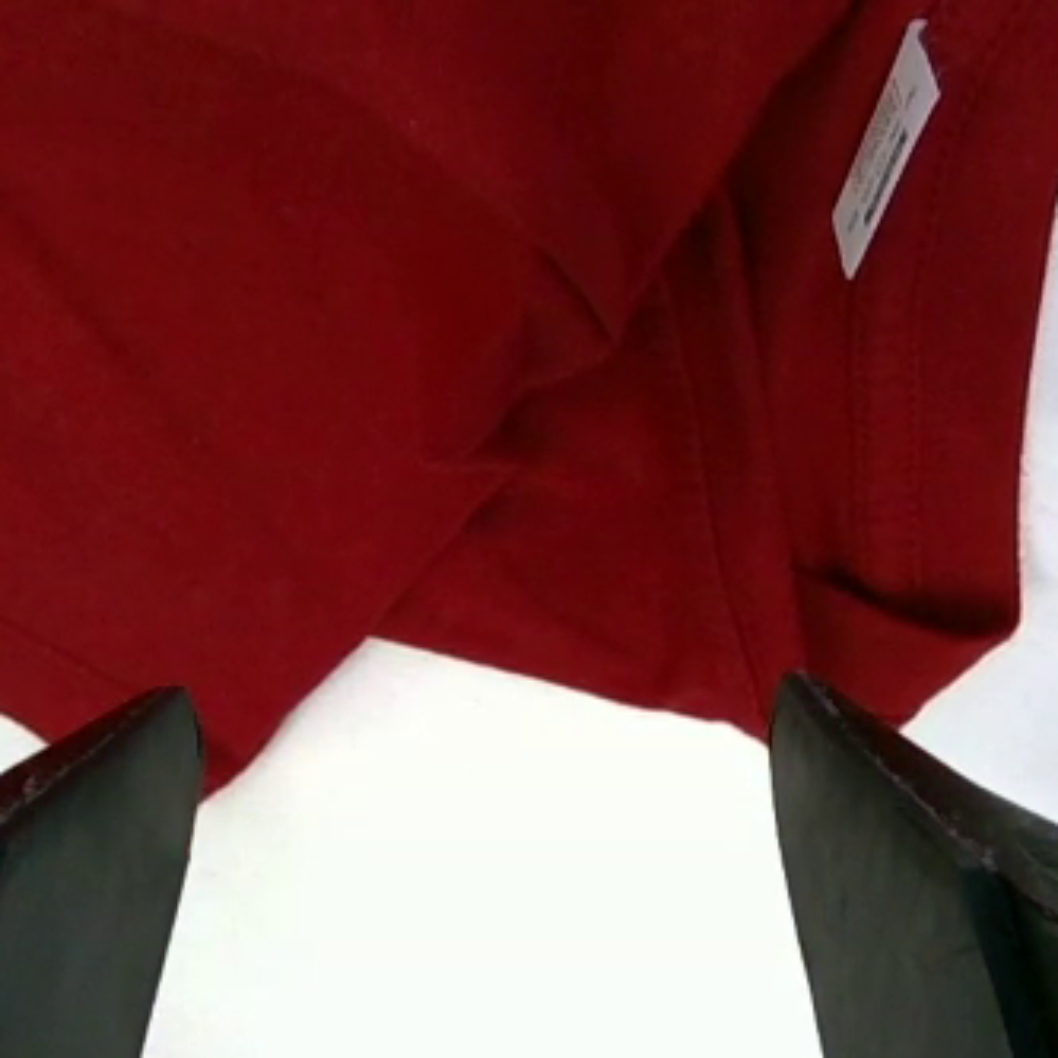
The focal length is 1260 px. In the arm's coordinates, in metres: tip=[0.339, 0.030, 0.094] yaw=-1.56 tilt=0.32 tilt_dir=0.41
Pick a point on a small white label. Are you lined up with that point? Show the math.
Small white label: pixel (907, 106)
Spot straight below the gripper: (544, 450)
Gap right in the image ≈ 0.049 m
Gap up in the image ≈ 0.055 m
Image right, in the arm's axes = (cos(yaw), sin(yaw)) = (cos(-1.56), sin(-1.56)) = (0.011, -1.000)
Image up, in the arm's axes = (-sin(yaw), cos(yaw)) = (1.000, 0.011)
Move = gap right · image right + gap up · image up = 0.049 · (0.011, -1.000) + 0.055 · (1.000, 0.011) = (0.056, -0.048) m
New position = tip + move = (0.339, 0.030) + (0.056, -0.048) = (0.395, -0.018) m
Length of the move = √(0.056² + (-0.048)²) = 0.074 m
Lined up (within 0.02 m)? 0.074 ≥ 0.02, so no
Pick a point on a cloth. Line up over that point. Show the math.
Cloth: pixel (128, 233)
Spot straight below the gripper: (544, 450)
Gap right in the image ≈ -0.061 m
Gap up in the image ≈ 0.036 m
Image right, in the arm's axes = (cos(yaw), sin(yaw)) = (cos(-1.56), sin(-1.56)) = (0.011, -1.000)
Image up, in the arm's axes = (-sin(yaw), cos(yaw)) = (1.000, 0.011)
Move = gap right · image right + gap up · image up = -0.061 · (0.011, -1.000) + 0.036 · (1.000, 0.011) = (0.035, 0.061) m
New position = tip + move = (0.339, 0.030) + (0.035, 0.061) = (0.374, 0.091) m
Length of the move = √(0.035² + 0.061²) = 0.070 m
Lined up already (within 0.02 m)? 0.070 ≥ 0.02, so no
